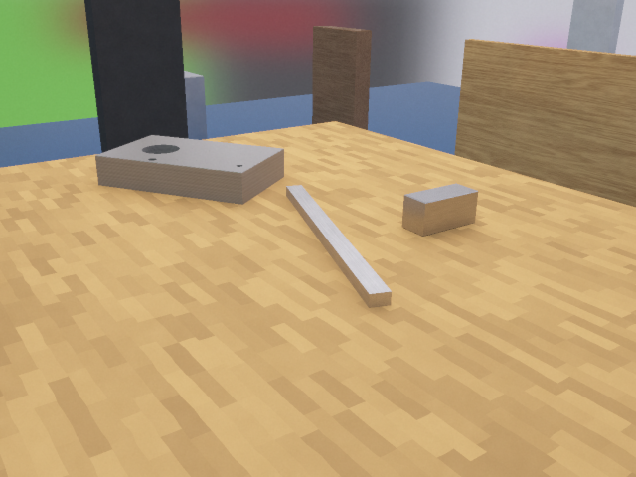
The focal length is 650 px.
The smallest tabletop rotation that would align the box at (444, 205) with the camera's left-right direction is 34°.
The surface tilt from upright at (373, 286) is 90°.
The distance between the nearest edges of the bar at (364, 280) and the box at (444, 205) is 2.7 inches.
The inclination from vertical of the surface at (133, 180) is 0°.
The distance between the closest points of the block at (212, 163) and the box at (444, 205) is 6.6 inches.
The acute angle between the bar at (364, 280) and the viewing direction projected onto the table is 16°.
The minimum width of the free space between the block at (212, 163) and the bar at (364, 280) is 1.2 inches.
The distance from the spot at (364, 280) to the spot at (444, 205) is 6.0 inches.
